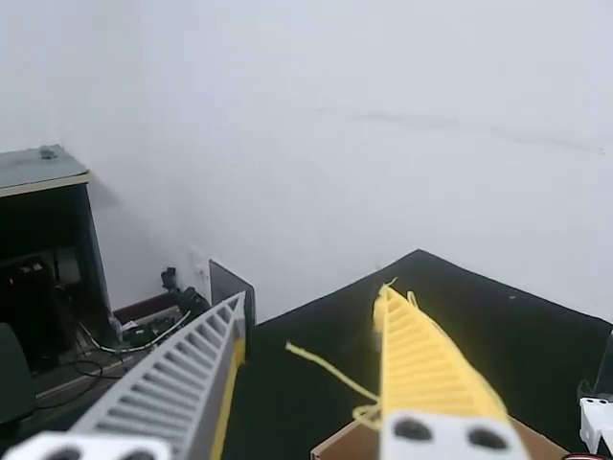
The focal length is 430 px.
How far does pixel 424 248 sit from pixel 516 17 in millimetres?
367

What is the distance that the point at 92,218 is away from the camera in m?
1.605

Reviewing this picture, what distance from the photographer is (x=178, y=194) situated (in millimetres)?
1491

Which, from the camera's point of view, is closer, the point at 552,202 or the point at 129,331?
the point at 552,202

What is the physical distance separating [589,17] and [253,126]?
0.701 m

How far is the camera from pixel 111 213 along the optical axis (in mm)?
1619

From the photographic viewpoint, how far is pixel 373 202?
81.1 centimetres

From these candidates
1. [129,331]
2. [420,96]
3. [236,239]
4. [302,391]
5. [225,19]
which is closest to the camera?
[302,391]

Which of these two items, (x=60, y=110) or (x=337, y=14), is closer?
(x=337, y=14)

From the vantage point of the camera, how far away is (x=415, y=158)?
28.04 inches

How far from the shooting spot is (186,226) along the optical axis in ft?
5.016

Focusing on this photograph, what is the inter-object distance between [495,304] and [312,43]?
1.802 ft

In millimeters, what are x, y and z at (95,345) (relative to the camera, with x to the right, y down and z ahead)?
(-752, 451, 1657)

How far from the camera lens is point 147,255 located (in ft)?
5.601

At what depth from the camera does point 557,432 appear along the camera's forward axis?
0.448m

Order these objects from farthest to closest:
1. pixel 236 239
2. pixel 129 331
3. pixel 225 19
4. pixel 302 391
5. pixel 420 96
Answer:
pixel 129 331 → pixel 236 239 → pixel 225 19 → pixel 420 96 → pixel 302 391

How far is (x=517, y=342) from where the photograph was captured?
57.2 cm

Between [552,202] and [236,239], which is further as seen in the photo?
[236,239]

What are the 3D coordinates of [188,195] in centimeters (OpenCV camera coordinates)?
(-34.9, -10.0, 143.7)

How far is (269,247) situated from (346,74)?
1.698ft

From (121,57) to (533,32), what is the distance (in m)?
1.280

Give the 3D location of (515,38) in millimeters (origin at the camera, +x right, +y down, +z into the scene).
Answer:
(278, -235, 547)

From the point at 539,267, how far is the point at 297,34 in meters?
0.585
